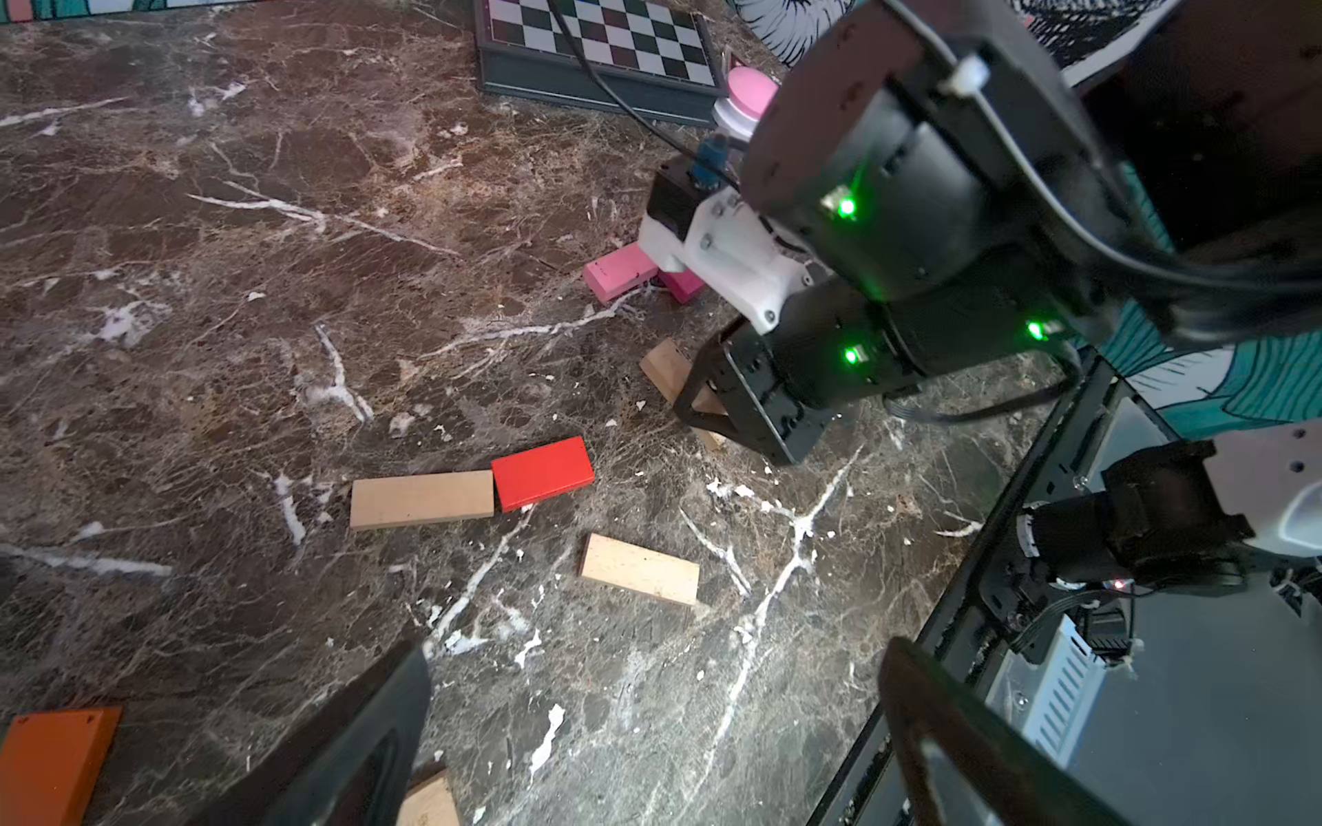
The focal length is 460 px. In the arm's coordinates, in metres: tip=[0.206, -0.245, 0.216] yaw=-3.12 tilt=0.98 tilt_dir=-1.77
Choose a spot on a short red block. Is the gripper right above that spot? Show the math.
Short red block: pixel (542, 473)
Spot straight below the gripper: (538, 660)
Offset right in the image ≈ -0.010 m
Offset up in the image ≈ 0.098 m
Image right, in the arm's axes = (cos(yaw), sin(yaw)) = (cos(-3.12), sin(-3.12)) = (-1.000, -0.022)
Image up, in the arm's axes = (-sin(yaw), cos(yaw)) = (0.022, -1.000)
Move = offset right × image right + offset up × image up = -0.010 × (-1.000, -0.022) + 0.098 × (0.022, -1.000) = (0.012, -0.098) m
Target = tip + move = (0.206, -0.245) + (0.012, -0.098) = (0.218, -0.343) m
Length of the move = √(0.012² + (-0.098)²) = 0.099 m
Lined up (within 0.02 m)? 0.099 ≥ 0.02, so no
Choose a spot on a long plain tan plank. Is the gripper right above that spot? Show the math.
Long plain tan plank: pixel (422, 500)
Spot straight below the gripper: (538, 660)
Offset right in the image ≈ -0.076 m
Offset up in the image ≈ 0.077 m
Image right, in the arm's axes = (cos(yaw), sin(yaw)) = (cos(-3.12), sin(-3.12)) = (-1.000, -0.022)
Image up, in the arm's axes = (-sin(yaw), cos(yaw)) = (0.022, -1.000)
Move = offset right × image right + offset up × image up = -0.076 × (-1.000, -0.022) + 0.077 × (0.022, -1.000) = (0.078, -0.075) m
Target = tip + move = (0.206, -0.245) + (0.078, -0.075) = (0.284, -0.320) m
Length of the move = √(0.078² + (-0.075)²) = 0.108 m
Lined up (within 0.02 m)? 0.108 ≥ 0.02, so no
